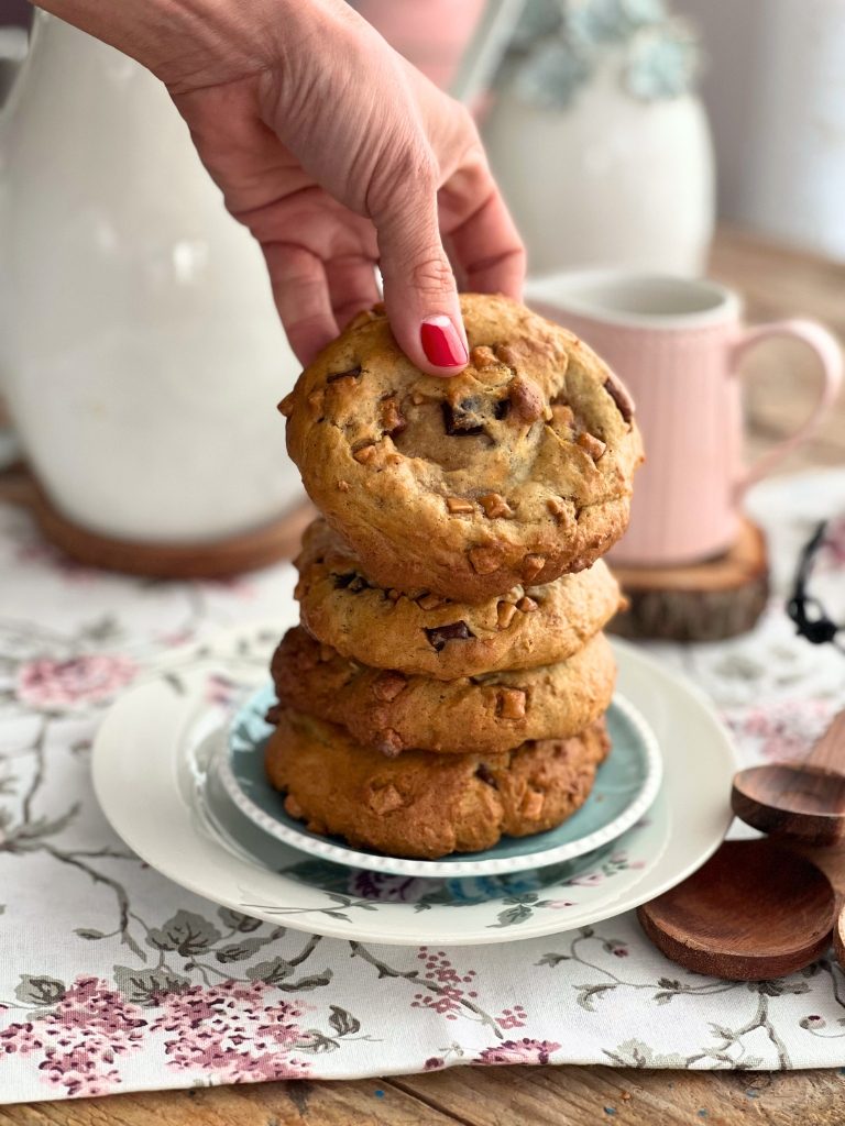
est. length of the white plate at (369, 903) (centimeters): 19.9
the white vase at (605, 178) width across (centimeters): 12.6
the top cookie at (468, 453) grasp width (centimeters): 10.4
the teal scalloped plate at (511, 853) span (centimeters): 13.6
